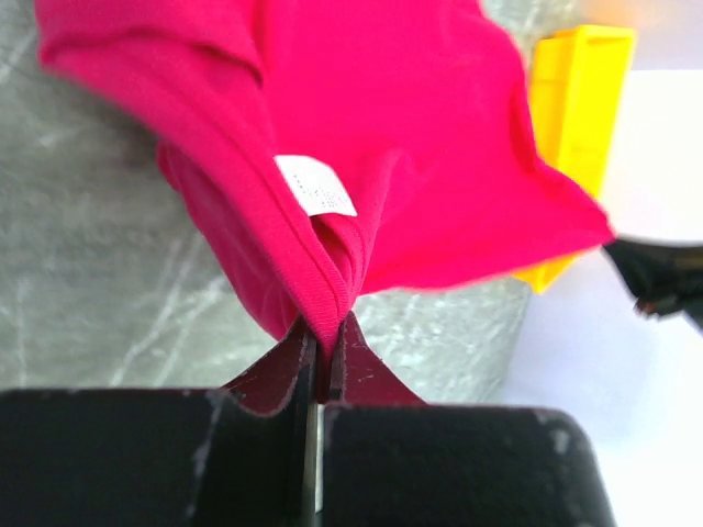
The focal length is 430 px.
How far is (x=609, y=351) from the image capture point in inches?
30.97

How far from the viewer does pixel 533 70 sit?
57.1cm

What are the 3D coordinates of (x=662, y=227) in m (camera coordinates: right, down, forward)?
(0.549, -0.068, 0.746)

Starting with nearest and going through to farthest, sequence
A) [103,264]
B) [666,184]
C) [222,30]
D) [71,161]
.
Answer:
[222,30] < [71,161] < [103,264] < [666,184]

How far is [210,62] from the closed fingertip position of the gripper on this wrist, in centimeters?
12.4

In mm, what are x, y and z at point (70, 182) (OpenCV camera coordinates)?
(-144, -43, 220)

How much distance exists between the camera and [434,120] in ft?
1.236

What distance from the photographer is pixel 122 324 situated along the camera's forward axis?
26.0 cm

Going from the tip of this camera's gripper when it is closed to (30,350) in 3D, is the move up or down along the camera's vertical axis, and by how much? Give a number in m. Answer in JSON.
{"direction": "down", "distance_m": 0.028}

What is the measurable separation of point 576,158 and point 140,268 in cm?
76.0

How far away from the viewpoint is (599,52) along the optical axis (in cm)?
69.0

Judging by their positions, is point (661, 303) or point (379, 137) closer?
point (379, 137)

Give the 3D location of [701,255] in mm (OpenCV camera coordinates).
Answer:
(351, -11, 424)

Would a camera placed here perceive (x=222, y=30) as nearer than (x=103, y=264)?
Yes

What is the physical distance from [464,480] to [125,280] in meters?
0.266

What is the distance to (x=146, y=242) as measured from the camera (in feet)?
0.844

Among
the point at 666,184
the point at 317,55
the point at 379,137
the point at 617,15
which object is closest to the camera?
the point at 317,55

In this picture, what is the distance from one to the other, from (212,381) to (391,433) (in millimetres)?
319

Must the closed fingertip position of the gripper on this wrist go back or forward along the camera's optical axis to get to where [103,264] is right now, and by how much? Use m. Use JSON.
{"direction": "forward", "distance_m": 0.094}

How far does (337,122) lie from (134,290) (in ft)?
0.594

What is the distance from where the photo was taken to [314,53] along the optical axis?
29.4cm

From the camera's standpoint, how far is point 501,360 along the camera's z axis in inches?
32.61

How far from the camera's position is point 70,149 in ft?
0.707

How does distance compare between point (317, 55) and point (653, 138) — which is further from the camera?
point (653, 138)

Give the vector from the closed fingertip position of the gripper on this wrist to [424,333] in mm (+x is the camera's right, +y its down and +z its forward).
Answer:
(102, 69, 405)

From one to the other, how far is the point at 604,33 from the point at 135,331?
0.659 meters

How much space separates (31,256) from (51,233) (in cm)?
1.5
